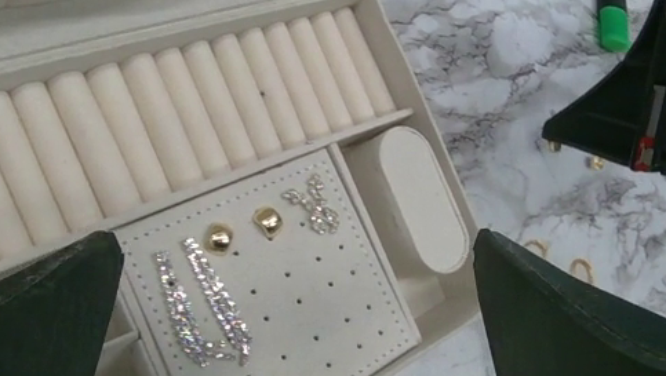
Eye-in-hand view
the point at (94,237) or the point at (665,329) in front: the point at (665,329)
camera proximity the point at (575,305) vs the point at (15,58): the point at (575,305)
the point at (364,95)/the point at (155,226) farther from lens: the point at (364,95)
